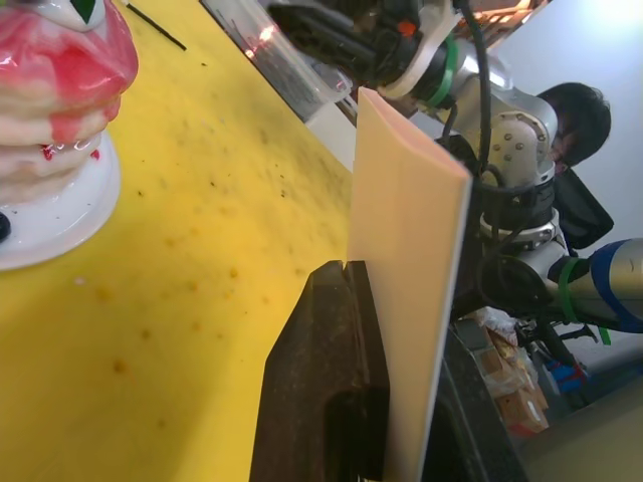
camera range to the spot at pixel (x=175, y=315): 15.3 cm.
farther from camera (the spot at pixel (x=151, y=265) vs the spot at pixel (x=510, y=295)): The spot at pixel (x=510, y=295).
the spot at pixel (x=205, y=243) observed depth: 19.1 cm.
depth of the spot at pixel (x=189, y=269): 17.3 cm.
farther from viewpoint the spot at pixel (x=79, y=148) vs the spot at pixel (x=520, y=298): The spot at pixel (x=520, y=298).
